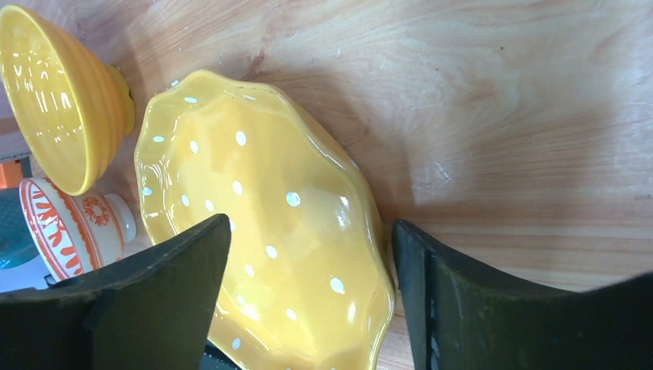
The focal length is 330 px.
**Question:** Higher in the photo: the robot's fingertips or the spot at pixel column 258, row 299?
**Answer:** In the photo, the robot's fingertips appear higher than the spot at pixel column 258, row 299.

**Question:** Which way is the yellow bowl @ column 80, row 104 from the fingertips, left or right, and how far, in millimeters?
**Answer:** That's 135 millimeters left.

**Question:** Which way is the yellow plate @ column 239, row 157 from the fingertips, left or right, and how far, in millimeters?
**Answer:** That's 41 millimeters left.

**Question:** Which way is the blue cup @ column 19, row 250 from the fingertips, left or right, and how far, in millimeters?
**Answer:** That's 312 millimeters left.

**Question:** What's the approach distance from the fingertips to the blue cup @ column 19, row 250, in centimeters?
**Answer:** Approx. 8.2 centimeters.

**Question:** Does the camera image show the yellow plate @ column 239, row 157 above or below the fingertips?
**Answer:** In the camera image, the yellow plate @ column 239, row 157 is above the fingertips.

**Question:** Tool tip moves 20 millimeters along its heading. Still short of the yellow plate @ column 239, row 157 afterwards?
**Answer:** Yes.

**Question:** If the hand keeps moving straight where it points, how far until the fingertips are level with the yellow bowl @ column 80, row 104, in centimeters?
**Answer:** The yellow bowl @ column 80, row 104 is 7.4 centimeters ahead.

